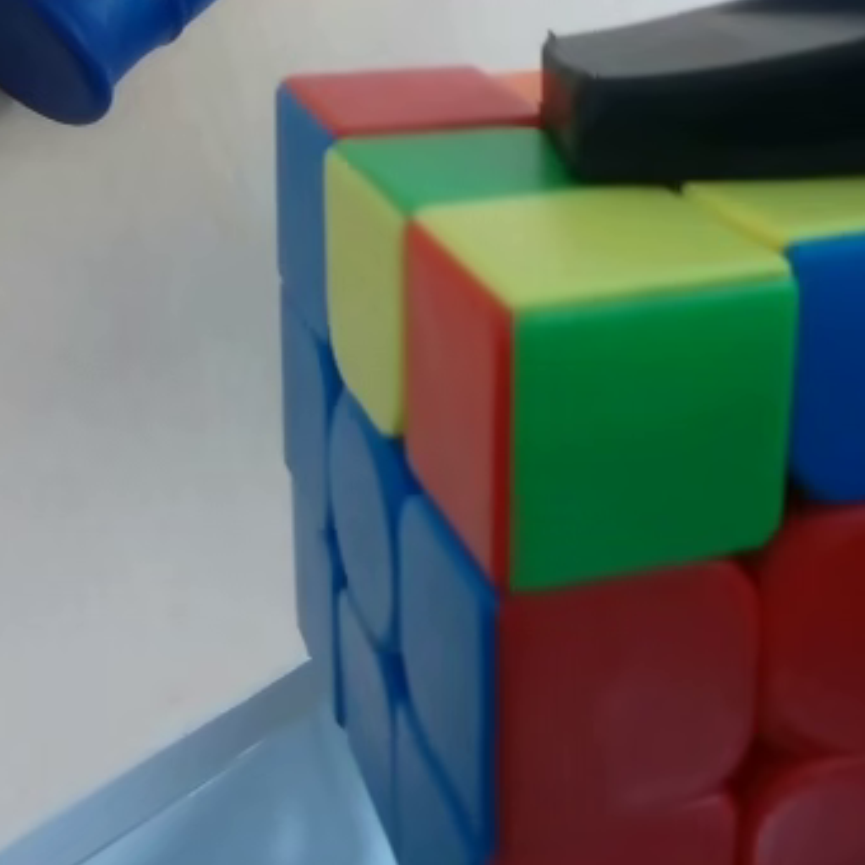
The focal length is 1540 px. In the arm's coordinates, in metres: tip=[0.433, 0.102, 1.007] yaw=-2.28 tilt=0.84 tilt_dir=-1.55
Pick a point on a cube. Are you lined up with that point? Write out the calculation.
Cube: pixel (769, 572)
Going straight down, the gripper lands at: (570, 654)
Gap right in the picture: about 0.001 m
Gap up in the picture: about 0.007 m
Picture right, in the arm's axes = (cos(yaw), sin(yaw)) = (cos(-2.28), sin(-2.28)) = (-0.651, -0.759)
Picture up, in the arm's axes = (-sin(yaw), cos(yaw)) = (0.759, -0.651)
Move = gap right * picture right + gap up * picture up = 0.001 * (-0.651, -0.759) + 0.007 * (0.759, -0.651) = (0.005, -0.005) m
Goal = tip + move = (0.433, 0.102) + (0.005, -0.005) = (0.438, 0.097) m
Length of the move = sqrt(0.005^2 + (-0.005)^2) = 0.007 m
Lined up (within 0.02 m)? 0.007 < 0.02, so yes
